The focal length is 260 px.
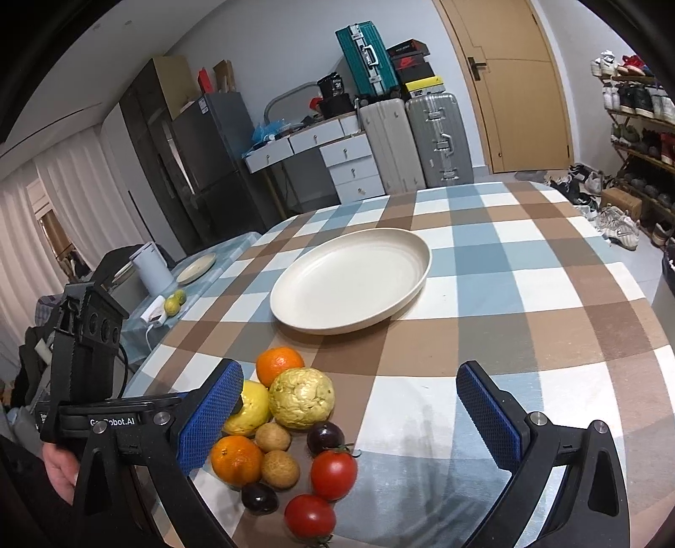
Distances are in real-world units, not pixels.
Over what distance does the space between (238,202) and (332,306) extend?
214.8 centimetres

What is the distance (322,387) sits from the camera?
171mm

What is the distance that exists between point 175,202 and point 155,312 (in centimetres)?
228.1

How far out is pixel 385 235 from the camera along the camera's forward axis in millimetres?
358

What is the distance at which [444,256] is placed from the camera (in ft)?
1.02

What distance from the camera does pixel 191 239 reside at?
8.362ft

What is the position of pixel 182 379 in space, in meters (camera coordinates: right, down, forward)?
(-0.215, 0.113, 0.269)

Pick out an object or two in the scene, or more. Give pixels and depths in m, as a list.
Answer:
- bumpy yellow guava (302, 398): 0.161 m
- empty cream plate (349, 278): 0.328 m
- side table (221, 263): 0.865 m

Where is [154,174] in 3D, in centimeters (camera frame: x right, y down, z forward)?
(-216.2, -129.7, 204.3)

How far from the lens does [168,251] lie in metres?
2.74

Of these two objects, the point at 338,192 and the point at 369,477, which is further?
the point at 338,192

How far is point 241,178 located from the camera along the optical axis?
187.5cm

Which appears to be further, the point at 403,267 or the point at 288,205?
the point at 288,205

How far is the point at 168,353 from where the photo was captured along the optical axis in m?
0.33

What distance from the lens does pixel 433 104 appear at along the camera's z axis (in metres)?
1.28

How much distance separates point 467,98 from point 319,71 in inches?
50.18

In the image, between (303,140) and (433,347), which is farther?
(303,140)

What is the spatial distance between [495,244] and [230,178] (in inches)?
86.48
